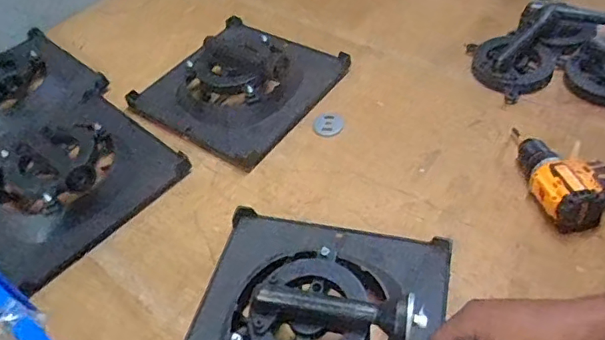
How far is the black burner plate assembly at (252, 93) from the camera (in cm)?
95.5
